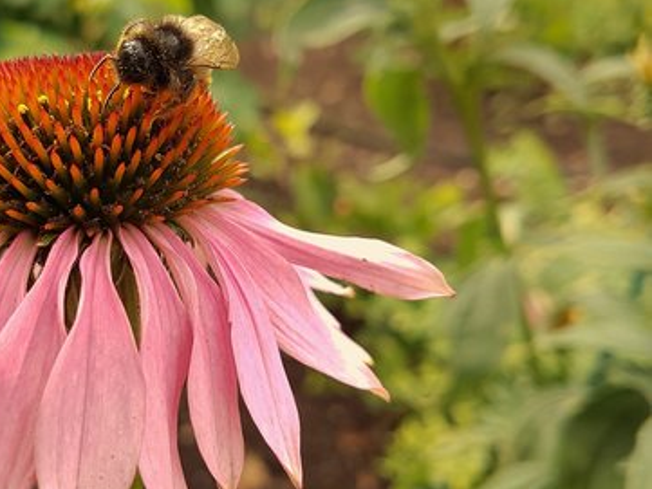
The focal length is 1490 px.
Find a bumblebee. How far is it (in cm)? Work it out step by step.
Location: (170, 55)
Endpoints: (91, 73), (235, 46)
Size in pixels = √((235 - 91)² + (73 - 46)²) = 147 px
Physical size ≈ 1.5 cm
Depth = focal length × physical size / size in pixels = 1490 × 1.5 / 147 = 15.2 cm
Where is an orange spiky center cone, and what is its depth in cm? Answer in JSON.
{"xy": [69, 152], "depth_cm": 16.0}
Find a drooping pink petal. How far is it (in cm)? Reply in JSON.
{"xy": [163, 390], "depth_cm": 14.3}
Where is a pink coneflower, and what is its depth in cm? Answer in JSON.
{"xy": [89, 314], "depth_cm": 14.3}
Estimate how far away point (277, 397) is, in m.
0.143
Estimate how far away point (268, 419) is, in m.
0.142
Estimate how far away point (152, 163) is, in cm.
16.0
